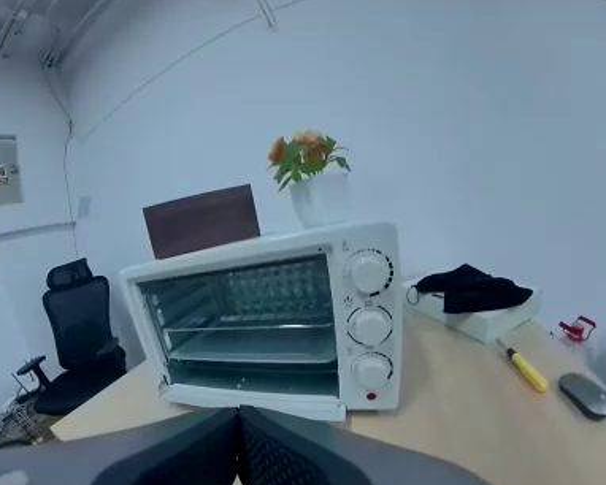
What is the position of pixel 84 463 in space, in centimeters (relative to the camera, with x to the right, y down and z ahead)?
(-5.4, 5.6, 2.8)

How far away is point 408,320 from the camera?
0.605m

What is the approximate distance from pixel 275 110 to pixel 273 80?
0.521 ft

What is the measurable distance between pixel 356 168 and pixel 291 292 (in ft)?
2.342

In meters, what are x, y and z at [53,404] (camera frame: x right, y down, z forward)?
(-1.223, 0.778, 0.595)

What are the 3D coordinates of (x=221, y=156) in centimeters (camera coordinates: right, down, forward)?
(-40.0, -45.9, 118.6)

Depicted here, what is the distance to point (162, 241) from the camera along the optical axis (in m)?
0.376

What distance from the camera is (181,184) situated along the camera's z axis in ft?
4.113

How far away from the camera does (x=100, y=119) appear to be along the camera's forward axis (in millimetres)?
1340

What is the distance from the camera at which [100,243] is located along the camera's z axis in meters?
1.464

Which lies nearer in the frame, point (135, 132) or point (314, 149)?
point (314, 149)

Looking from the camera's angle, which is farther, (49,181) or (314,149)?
(49,181)

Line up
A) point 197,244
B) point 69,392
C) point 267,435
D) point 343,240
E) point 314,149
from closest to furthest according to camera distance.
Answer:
point 267,435 → point 343,240 → point 314,149 → point 197,244 → point 69,392

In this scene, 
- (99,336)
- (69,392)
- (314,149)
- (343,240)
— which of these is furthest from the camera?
(99,336)

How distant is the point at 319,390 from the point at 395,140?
1.011 metres

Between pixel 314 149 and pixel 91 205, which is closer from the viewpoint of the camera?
pixel 314 149

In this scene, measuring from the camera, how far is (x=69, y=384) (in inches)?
30.93

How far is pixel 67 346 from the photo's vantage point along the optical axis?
96.9 cm

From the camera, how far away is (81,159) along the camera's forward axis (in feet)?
4.660

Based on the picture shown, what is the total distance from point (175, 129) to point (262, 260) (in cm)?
133.3

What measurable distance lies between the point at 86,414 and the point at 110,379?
91.6 cm

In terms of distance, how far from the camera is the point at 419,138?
990 mm

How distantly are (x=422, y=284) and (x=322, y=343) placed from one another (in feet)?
1.302
